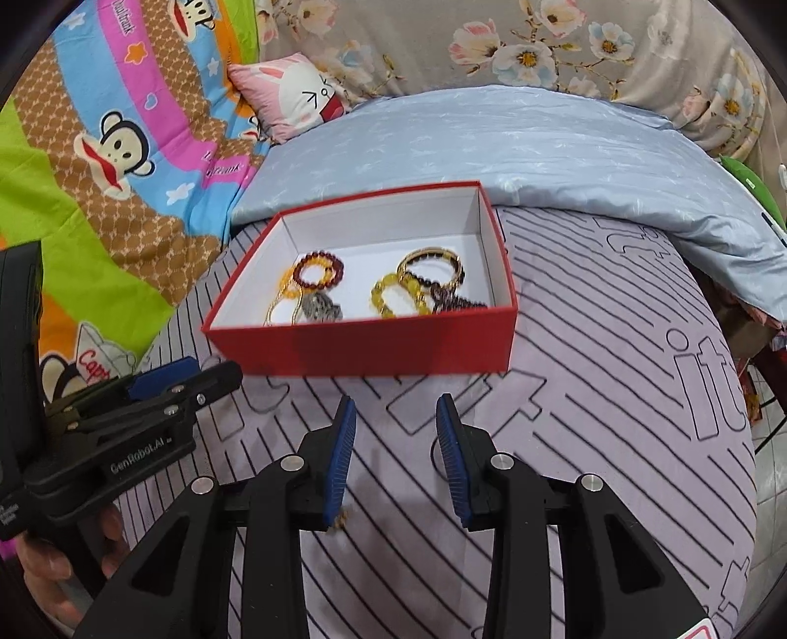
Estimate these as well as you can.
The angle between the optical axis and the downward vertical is 43 degrees.
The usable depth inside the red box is 6.2 cm.
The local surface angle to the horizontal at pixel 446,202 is 85 degrees.
